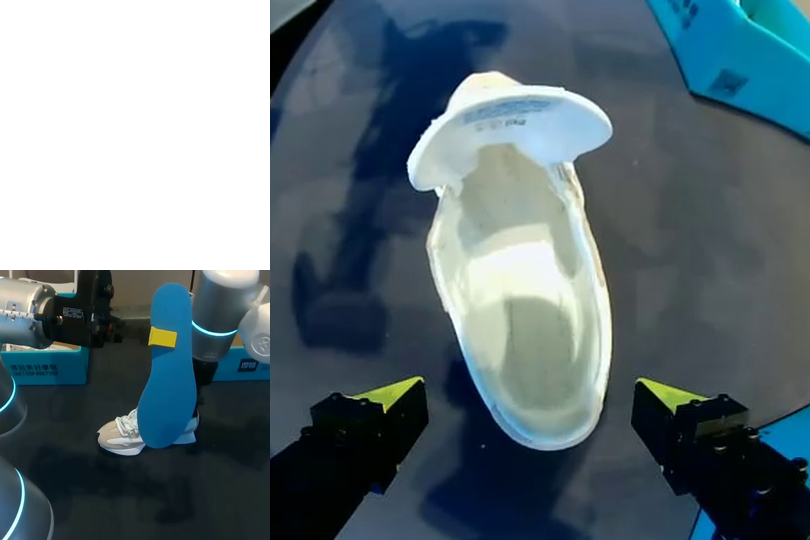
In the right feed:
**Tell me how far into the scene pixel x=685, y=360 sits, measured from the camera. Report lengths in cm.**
24 centimetres

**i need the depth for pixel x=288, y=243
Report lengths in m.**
0.24 metres

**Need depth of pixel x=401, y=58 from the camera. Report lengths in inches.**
11 inches

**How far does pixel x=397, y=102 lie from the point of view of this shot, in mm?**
260 millimetres

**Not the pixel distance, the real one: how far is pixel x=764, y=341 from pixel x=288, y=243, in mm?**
542 millimetres

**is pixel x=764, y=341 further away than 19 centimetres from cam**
yes

